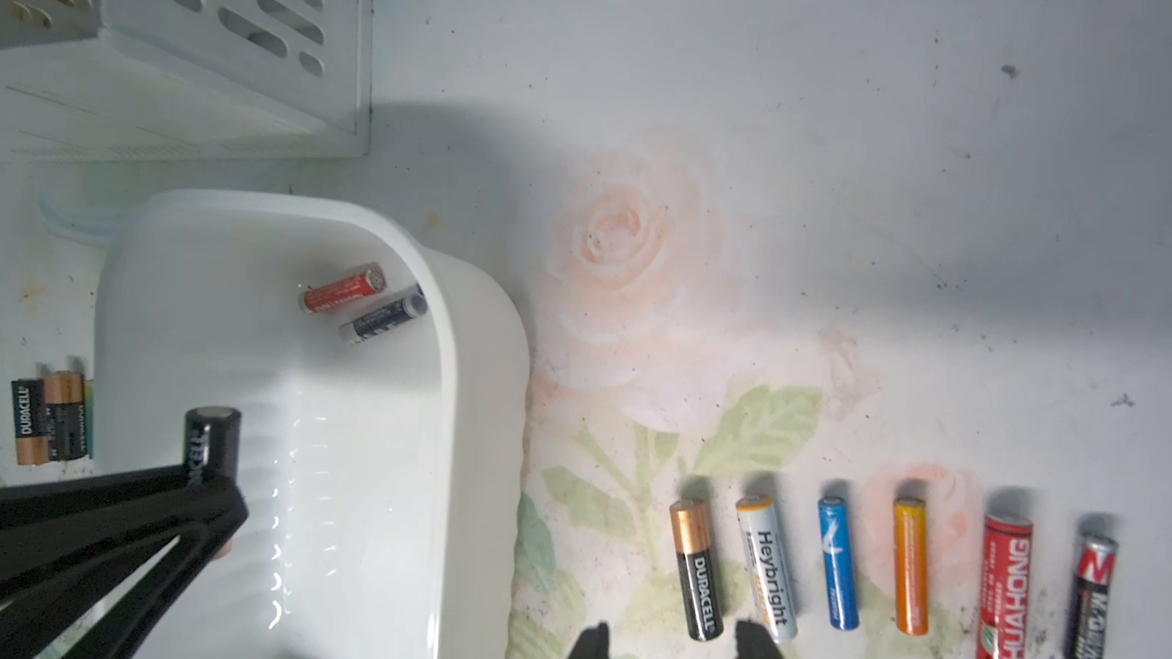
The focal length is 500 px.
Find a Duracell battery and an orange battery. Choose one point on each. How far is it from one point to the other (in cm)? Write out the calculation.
Duracell battery: pixel (689, 510), depth ≈ 18.7 cm
Orange battery: pixel (910, 514), depth ≈ 17.0 cm
Gap across the image ≈ 7.5 cm
Depth gap = 18.7 - 17.0 = 1.7 cm
Distance = √(gap across the image² + depth gap²) = √(7.5² + 1.7²) = 7.7 cm
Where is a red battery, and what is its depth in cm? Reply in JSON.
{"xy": [1008, 533], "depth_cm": 16.0}
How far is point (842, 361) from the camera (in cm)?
18.1
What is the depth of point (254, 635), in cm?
24.8
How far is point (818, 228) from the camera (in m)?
0.18
